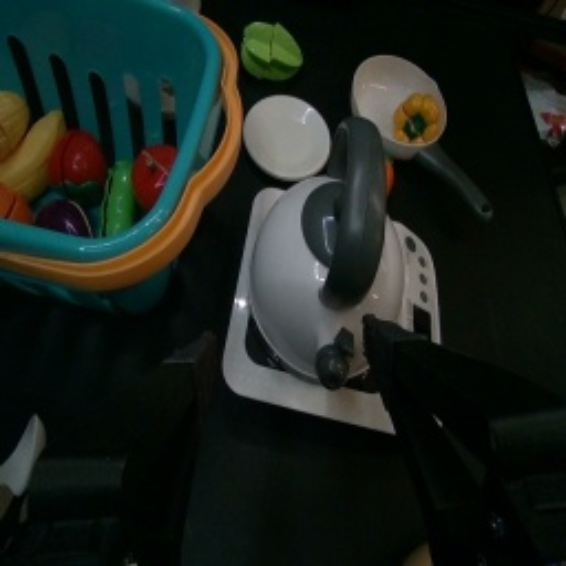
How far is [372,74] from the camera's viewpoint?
1.491ft

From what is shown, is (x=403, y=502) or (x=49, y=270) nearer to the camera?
(x=49, y=270)

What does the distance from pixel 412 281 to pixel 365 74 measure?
0.25 metres

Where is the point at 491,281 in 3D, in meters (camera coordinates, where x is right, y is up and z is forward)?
(0.222, 0.003, 0.367)

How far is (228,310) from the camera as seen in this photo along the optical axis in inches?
12.43

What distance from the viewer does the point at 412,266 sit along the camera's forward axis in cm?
32.0

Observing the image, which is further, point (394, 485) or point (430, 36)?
point (430, 36)

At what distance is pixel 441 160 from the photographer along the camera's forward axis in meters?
0.39

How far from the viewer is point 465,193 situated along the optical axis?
0.37 meters

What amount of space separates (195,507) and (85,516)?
0.680 feet

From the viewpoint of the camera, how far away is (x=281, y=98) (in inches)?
16.84

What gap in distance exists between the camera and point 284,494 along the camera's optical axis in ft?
0.87

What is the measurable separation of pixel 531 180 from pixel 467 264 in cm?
15.9

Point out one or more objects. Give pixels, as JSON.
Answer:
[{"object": "kettle", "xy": [332, 257]}]

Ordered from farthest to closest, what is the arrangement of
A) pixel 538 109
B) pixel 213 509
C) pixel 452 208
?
1. pixel 538 109
2. pixel 452 208
3. pixel 213 509

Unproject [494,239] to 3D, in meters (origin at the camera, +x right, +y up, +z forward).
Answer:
(0.238, 0.039, 0.389)

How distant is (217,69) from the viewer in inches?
9.93

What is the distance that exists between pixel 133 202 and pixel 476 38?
1.806 feet
